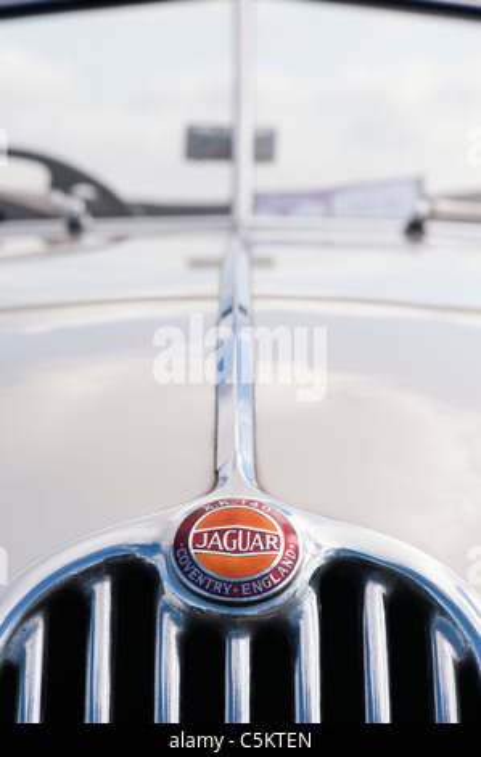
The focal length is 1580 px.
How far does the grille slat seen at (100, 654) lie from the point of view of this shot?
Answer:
76.4 centimeters
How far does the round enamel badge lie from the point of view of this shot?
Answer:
76.6 centimeters
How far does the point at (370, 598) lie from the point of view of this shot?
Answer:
76.8 centimeters
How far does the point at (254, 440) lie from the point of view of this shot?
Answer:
82.7 centimeters
